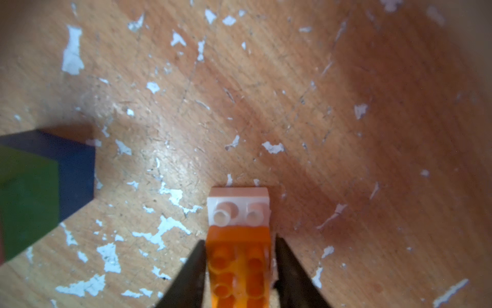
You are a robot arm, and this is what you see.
[request] What's the left-right separation from the fingertips to the orange lego brick at pixel (239, 269)? I need it in m.
[reply] 0.001 m left
[request] Estimate the camera's range to the orange lego brick at pixel (239, 269). I need it in m.
[reply] 0.083 m
